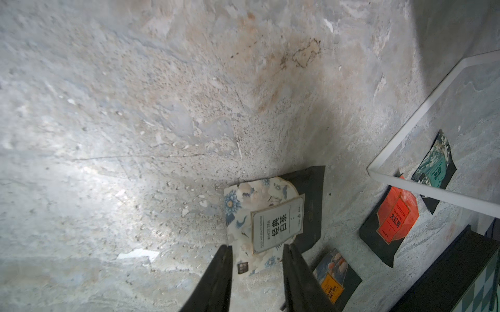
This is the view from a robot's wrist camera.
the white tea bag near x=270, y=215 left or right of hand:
right
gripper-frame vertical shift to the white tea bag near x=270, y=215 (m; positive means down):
0.02
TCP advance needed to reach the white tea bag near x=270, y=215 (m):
0.05
